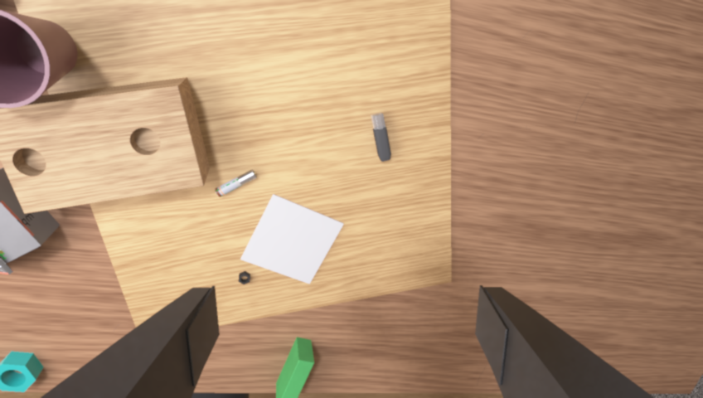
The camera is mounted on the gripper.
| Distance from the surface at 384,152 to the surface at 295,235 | 5.4 inches |
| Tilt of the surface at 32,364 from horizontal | 90° |
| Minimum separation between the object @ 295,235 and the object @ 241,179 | 1.0 inches |
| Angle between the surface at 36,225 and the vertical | 0° |
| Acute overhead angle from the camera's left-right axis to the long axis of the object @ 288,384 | 67° |
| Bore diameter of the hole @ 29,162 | 1.0 inches |
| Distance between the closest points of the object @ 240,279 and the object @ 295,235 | 0.5 inches |
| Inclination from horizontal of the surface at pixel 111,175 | 0° |
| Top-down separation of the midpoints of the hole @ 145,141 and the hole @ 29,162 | 3.8 inches |
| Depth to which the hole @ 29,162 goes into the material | 0.7 inches |
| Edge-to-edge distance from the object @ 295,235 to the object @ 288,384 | 3.2 inches |
